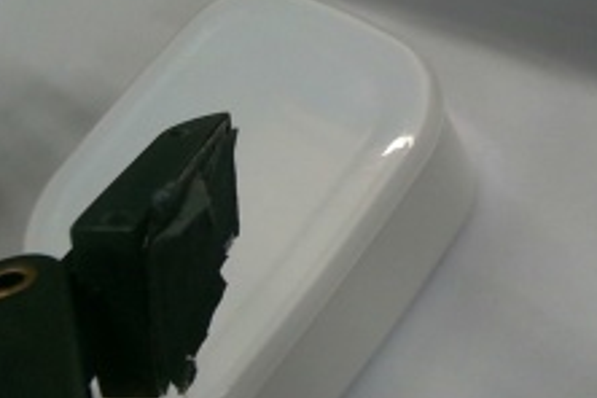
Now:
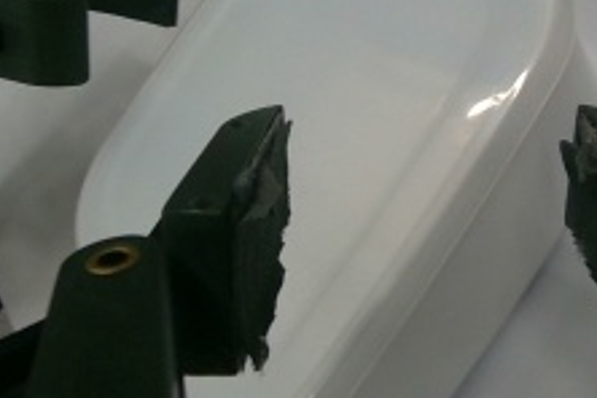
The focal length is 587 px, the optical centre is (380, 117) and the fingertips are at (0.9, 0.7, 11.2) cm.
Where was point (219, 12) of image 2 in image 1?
[169, 69]
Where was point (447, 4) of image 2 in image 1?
[353, 85]
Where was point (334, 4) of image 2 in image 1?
[265, 77]
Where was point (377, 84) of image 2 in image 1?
[300, 140]
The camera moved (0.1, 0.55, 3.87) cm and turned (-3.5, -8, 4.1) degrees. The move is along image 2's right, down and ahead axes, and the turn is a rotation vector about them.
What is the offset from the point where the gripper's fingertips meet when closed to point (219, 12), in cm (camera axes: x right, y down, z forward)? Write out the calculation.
In image 1: (169, 69)
Lens distortion: small
With the camera's turn undone = (169, 69) rotated by (3.5, 8, -4.1) degrees = (253, 47)
Disparity in y = 47 - 12 = 35 px
Pixels from centre = 47 - 117 = -70 px
Depth = (focal length · move down - pixels from centre · move ahead) / disparity = (587 · 0.55 - (-70) · 3.87) / 35 = (322.85 - (-270.9)) / 35 = 593.75 / 35 = 17.0 cm
Right of the camera = (x - centre x) · depth / focal length = (219 - 380) · 17.0 / 587 = -4.7 cm
Down from the camera = (y - centre y) · depth / focal length = (12 - 117) · 17.0 / 587 = -3.0 cm
From the fingertips = (right, down, depth) - fingertips = (-4.7, -3.0, 17.0) - (0.9, 0.7, 11.2) = (-5.6, -3.7, 5.8) cm
Between the fingers? no
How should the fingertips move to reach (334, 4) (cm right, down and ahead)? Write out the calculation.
In image 1: (265, 77)
Lens distortion: small
With the camera's turn undone = (265, 77) rotated by (3.5, 8, -4.1) degrees = (344, 47)
Disparity in y = 47 - 4 = 43 px
Pixels from centre = 47 - 117 = -70 px
Depth = (focal length · move down - pixels from centre · move ahead) / disparity = (587 · 0.55 - (-70) · 3.87) / 43 = (322.85 - (-270.9)) / 43 = 593.75 / 43 = 13.8 cm
Right of the camera = (x - centre x) · depth / focal length = (334 - 380) · 13.8 / 587 = -1.1 cm
Down from the camera = (y - centre y) · depth / focal length = (4 - 117) · 13.8 / 587 = -2.7 cm
From the fingertips = (right, down, depth) - fingertips = (-1.1, -2.7, 13.8) - (0.9, 0.7, 11.2) = (-2.0, -3.4, 2.6) cm
Between the fingers? no
